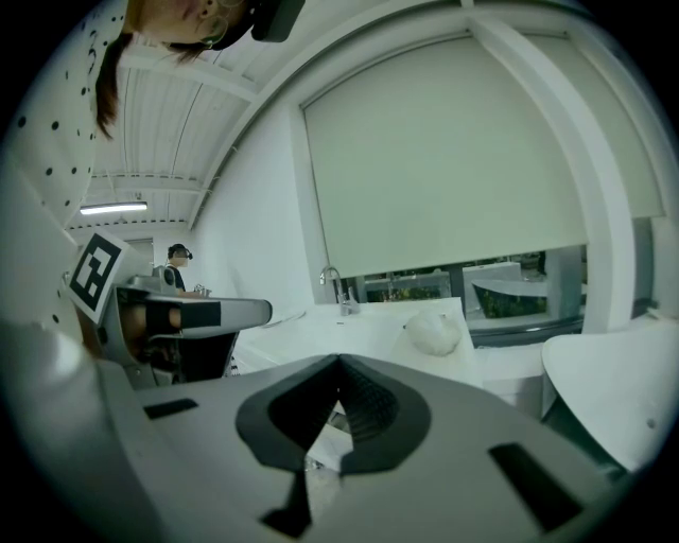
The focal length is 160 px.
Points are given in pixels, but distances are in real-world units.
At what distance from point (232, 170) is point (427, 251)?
2154mm

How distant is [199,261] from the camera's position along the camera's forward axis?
2678 millimetres

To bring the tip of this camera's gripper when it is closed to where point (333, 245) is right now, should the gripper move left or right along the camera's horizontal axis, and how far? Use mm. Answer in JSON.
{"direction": "left", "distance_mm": 49}

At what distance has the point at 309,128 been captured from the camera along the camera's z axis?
3.358 feet

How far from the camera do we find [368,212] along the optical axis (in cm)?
88.3

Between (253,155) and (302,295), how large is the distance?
141.0 centimetres

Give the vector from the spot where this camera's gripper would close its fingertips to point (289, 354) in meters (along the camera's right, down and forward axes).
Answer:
(-0.170, 0.221, 0.382)

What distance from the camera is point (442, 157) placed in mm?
618

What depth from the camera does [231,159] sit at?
149.0 centimetres

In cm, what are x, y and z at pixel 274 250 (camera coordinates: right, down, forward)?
(-49.9, -16.3, 111.9)

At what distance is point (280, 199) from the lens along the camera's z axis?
3.362 feet

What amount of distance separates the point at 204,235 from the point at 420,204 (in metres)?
3.284

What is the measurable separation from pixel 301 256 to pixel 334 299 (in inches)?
15.27

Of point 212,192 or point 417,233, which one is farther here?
point 212,192

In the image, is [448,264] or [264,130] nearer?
[448,264]

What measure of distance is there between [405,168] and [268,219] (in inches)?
38.80

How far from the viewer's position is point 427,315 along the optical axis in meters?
0.404

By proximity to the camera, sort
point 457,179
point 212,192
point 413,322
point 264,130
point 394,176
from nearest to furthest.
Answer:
1. point 413,322
2. point 457,179
3. point 394,176
4. point 264,130
5. point 212,192

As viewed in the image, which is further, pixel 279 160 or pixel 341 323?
pixel 279 160

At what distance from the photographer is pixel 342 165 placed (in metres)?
0.926

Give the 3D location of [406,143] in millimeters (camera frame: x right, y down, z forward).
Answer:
(353, -705, 697)

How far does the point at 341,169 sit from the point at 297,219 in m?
0.434

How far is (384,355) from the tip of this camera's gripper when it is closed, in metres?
0.371

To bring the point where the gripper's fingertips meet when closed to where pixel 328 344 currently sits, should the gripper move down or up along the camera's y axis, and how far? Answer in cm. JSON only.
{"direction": "down", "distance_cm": 21.0}

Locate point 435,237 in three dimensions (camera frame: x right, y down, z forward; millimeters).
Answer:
(458, -177, 711)

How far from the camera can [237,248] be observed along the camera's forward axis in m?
1.489

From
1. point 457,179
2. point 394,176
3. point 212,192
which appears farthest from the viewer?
point 212,192
